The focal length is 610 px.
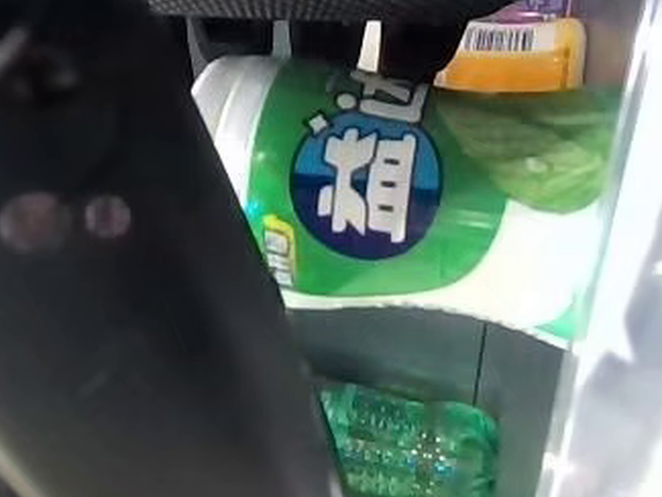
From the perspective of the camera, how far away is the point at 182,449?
67 millimetres

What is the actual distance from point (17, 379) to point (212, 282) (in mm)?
21

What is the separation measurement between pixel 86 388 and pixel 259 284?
2.1 centimetres

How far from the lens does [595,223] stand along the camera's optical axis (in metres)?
0.099

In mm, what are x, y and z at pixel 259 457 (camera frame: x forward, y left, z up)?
(71, 8, -24)

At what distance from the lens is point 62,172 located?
5.3 cm

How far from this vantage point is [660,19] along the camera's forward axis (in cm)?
7.6

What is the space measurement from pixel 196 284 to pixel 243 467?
0.076 feet

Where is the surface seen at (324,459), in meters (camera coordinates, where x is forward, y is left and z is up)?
(0.080, 0.001, -0.027)

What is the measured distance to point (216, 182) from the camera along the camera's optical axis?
6.3 centimetres

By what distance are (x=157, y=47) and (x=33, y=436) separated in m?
0.041

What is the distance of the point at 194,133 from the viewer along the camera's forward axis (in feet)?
0.197

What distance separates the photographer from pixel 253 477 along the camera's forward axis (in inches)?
2.82

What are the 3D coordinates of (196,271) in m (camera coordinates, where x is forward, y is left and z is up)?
(0.061, 0.014, -0.002)

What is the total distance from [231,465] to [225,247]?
0.083 feet

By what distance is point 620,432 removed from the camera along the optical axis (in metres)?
0.101

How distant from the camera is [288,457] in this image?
0.073m
